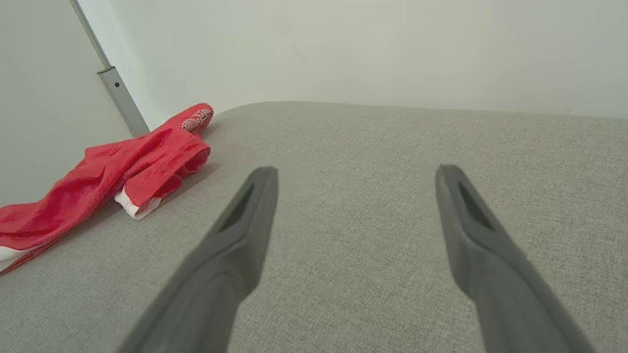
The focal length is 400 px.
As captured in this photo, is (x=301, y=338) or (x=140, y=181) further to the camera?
(x=140, y=181)

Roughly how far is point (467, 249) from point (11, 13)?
1.08 m

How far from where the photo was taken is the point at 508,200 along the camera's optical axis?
0.24m

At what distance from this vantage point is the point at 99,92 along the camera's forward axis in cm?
103.4

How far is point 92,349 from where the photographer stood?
27.2 centimetres

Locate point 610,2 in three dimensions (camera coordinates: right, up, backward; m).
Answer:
(0.315, 0.185, -0.369)

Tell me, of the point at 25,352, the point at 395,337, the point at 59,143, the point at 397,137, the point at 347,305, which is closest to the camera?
the point at 395,337

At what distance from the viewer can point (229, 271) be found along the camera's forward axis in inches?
3.17

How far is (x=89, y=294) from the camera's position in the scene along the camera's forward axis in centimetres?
31.9

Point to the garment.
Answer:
(87, 188)

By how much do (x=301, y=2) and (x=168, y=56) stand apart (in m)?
0.45

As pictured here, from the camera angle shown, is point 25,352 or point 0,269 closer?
point 25,352

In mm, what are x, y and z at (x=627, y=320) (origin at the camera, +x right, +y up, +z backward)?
(136, -64, -162)

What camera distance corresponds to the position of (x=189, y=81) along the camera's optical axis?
95.7cm

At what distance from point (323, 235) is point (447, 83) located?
0.37 metres

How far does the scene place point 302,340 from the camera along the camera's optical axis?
21.5 cm

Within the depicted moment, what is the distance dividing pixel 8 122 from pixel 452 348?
40.53 inches

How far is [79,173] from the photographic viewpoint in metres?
0.41
